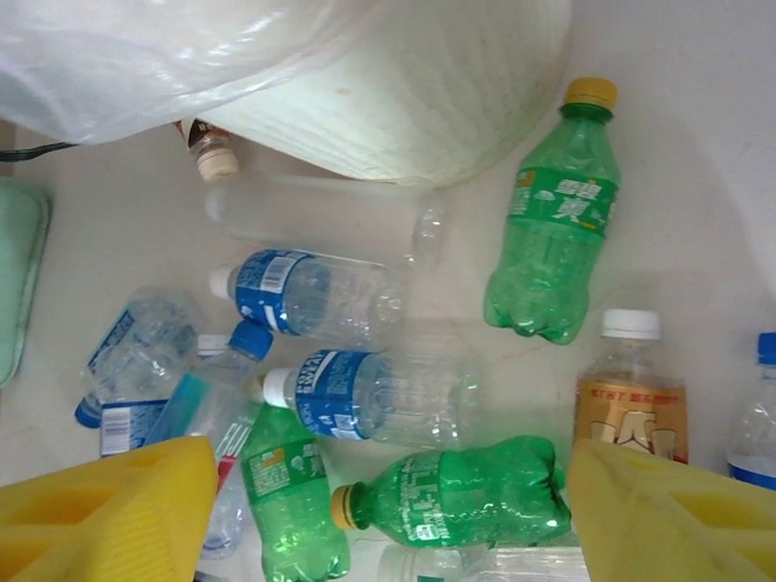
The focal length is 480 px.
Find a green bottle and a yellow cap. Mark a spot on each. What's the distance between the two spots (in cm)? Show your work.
Green bottle: at (494, 494), depth ≈ 28.8 cm
Yellow cap: at (588, 90), depth ≈ 28.3 cm
Gap in the image plane ≈ 25.0 cm
Depth gap = 28.8 - 28.3 = 0.5 cm
Distance = √(gap in the image plane² + depth gap²) = √(25.0² + 0.5²) = 25.0 cm
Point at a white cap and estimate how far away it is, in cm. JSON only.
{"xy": [628, 324], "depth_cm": 26.9}
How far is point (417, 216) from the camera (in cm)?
33.5
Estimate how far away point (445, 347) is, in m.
0.356
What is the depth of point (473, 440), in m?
0.308
